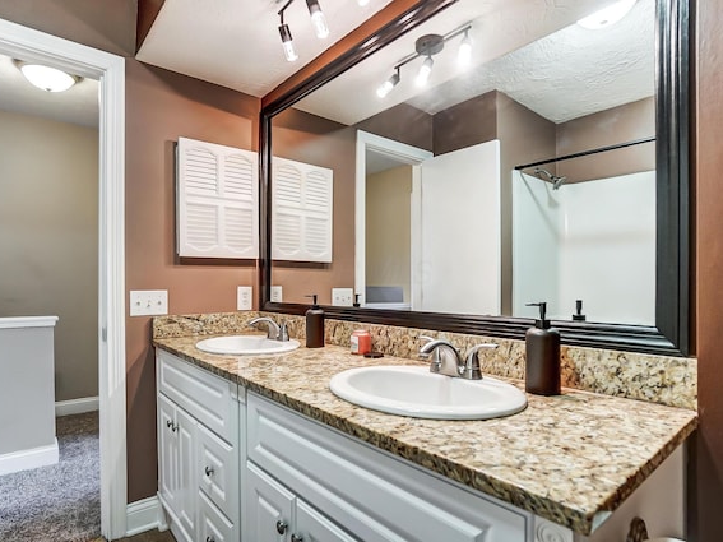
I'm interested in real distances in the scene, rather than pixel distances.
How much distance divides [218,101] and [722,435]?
7.56ft

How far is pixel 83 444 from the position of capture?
8.87 feet

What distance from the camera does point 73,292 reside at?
3324mm

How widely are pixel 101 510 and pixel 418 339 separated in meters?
1.67

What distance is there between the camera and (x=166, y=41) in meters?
1.71

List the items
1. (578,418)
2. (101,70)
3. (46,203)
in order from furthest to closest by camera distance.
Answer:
(46,203) → (101,70) → (578,418)

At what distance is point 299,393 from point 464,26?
129 cm

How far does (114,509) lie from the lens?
1.73 meters

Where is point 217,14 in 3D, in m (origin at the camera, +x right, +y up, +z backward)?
(-0.56, 0.99, -1.54)

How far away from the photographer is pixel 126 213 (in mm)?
1802

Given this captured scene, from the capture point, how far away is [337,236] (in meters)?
1.95

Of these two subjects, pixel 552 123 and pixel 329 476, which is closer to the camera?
pixel 329 476

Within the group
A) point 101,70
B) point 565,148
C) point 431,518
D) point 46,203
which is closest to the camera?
point 431,518

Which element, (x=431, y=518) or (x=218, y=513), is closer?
(x=431, y=518)

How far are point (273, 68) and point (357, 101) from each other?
1.61ft

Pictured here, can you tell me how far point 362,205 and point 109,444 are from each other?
5.06 feet

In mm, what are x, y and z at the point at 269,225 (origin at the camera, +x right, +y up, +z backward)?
(-508, 254, -2205)

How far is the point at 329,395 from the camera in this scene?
3.16 feet

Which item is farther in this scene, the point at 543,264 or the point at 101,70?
the point at 101,70

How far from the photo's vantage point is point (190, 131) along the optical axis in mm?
1998

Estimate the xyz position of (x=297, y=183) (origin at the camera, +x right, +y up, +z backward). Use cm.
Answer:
(-34, 47, -212)

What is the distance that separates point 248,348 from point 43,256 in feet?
8.02

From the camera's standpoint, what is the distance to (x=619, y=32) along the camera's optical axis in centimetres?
102
